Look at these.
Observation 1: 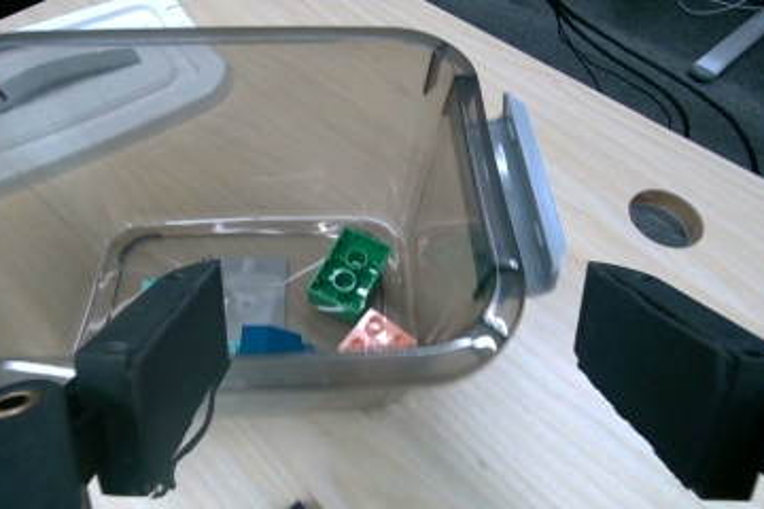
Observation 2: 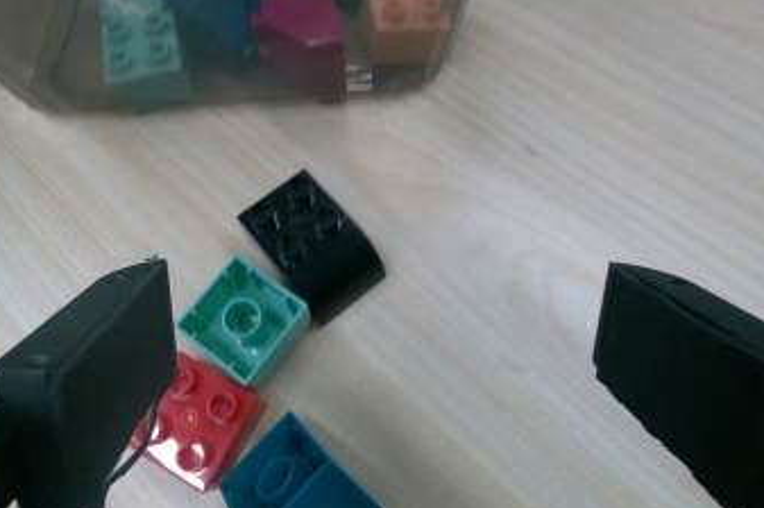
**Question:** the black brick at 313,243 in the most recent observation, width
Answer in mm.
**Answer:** The width across the black brick at 313,243 in the most recent observation works out to 31 mm.

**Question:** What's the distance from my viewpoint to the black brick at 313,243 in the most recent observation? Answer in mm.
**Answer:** The black brick at 313,243 in the most recent observation has a depth from the camera of 173 mm.

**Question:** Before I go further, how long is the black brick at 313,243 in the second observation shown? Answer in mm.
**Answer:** In the real world, the longest dimension of the black brick at 313,243 in the second observation shown is about 50 mm.

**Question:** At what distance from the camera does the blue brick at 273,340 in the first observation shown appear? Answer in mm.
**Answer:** In camera coordinates, the blue brick at 273,340 in the first observation shown has a depth of 237 mm.

